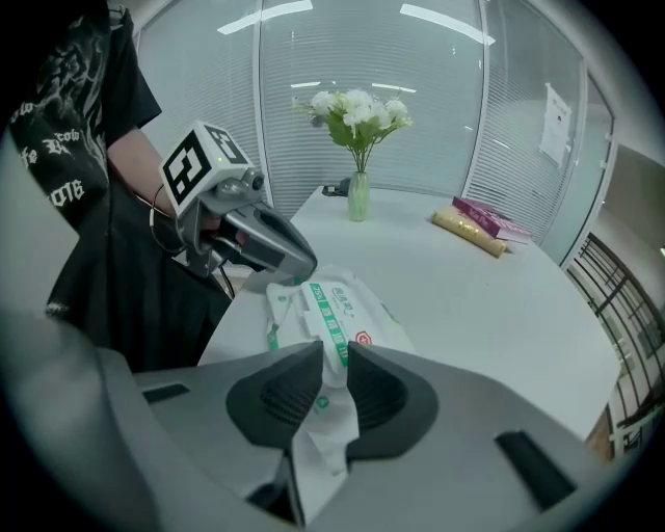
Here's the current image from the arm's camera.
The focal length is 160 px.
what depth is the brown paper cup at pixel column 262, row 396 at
Not in view.
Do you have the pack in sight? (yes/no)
Yes.
